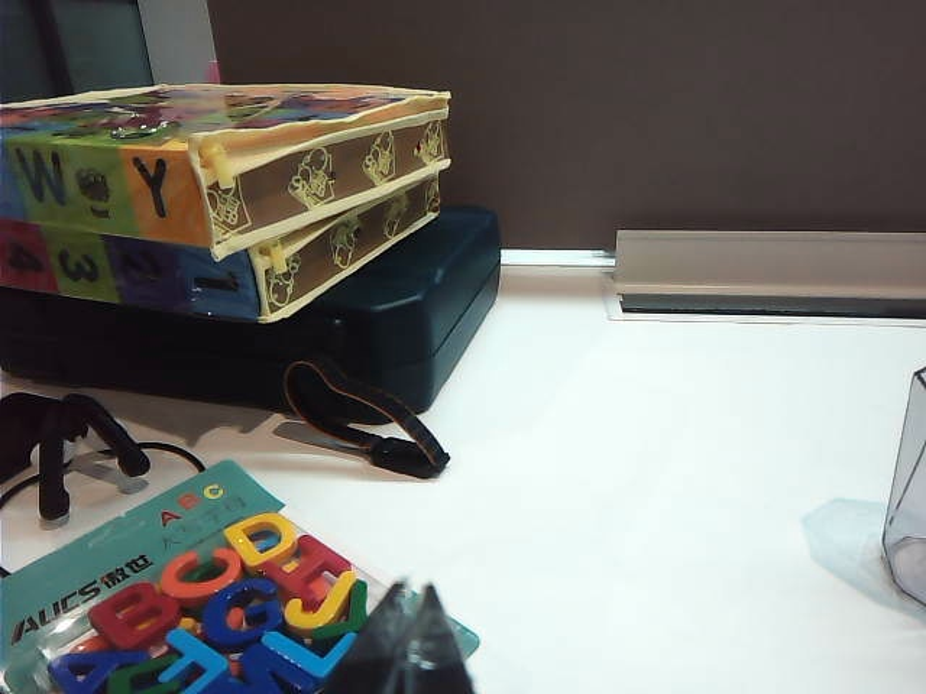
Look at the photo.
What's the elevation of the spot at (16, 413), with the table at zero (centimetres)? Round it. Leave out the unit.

3

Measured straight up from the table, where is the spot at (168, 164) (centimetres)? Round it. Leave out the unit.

19

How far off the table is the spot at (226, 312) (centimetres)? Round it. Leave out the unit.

11

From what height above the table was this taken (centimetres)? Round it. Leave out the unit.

25

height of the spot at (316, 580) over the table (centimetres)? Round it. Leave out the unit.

2

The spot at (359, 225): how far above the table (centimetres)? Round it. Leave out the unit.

13

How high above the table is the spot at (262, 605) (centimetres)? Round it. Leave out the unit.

3

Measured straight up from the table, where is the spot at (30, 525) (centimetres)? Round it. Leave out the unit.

0

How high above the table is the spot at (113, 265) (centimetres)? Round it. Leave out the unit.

13

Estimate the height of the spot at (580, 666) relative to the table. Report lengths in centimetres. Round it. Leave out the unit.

0

